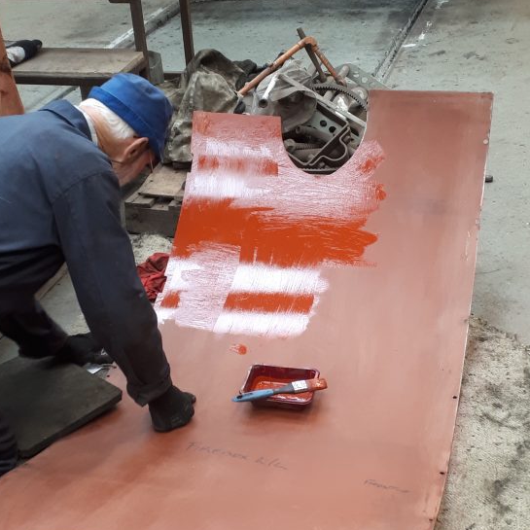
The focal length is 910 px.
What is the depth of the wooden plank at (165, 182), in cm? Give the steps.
Edge pixels: (138, 188), (183, 188)
Actual span parallel to the image plane ≈ 20.7 cm
Apparent span = 183 − 138 = 45 px
Depth = focal length × actual span ÷ apparent span = 910 × 20.7 ÷ 45 = 418.6 cm
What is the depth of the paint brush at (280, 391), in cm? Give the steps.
Edge pixels: (234, 398), (326, 383)
Actual span parallel to the image plane ≈ 27.0 cm
Apparent span = √((326 − 234)² + (398 − 383)²) = 93 px
Depth = focal length × actual span ÷ apparent span = 910 × 27.0 ÷ 93 = 264.2 cm
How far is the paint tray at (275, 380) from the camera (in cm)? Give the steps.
Edge pixels: (244, 381), (327, 387)
Actual span parallel to the image plane ≈ 24.9 cm
Apparent span = √((327 − 244)² + (387 − 381)²) = 83 px
Depth = focal length × actual span ÷ apparent span = 910 × 24.9 ÷ 83 = 273.0 cm
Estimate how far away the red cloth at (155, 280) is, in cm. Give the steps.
Edge pixels: (158, 252), (152, 303)
Actual span parallel to the image plane ≈ 20.4 cm
Apparent span = √((158 − 152)² + (303 − 252)²) = 51 px
Depth = focal length × actual span ÷ apparent span = 910 × 20.4 ÷ 51 = 364.0 cm
